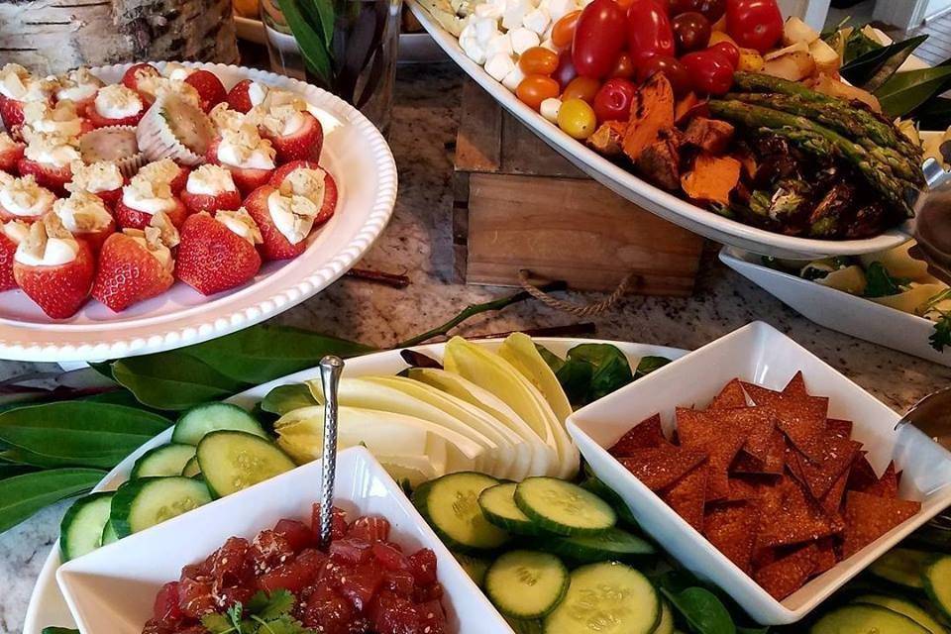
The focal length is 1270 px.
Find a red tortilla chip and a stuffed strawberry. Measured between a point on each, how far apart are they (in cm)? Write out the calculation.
Red tortilla chip: pixel (711, 445), depth ≈ 64.1 cm
Stuffed strawberry: pixel (54, 268), depth ≈ 68.1 cm
Offset in the image plane ≈ 35.6 cm
Depth offset = 68.1 - 64.1 = 4.0 cm
Straight-line distance = √(offset in the image plane² + depth offset²) = √(35.6² + 4.0²) = 35.8 cm
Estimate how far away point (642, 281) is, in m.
0.853
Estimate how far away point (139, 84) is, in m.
0.820
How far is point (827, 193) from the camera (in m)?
0.743
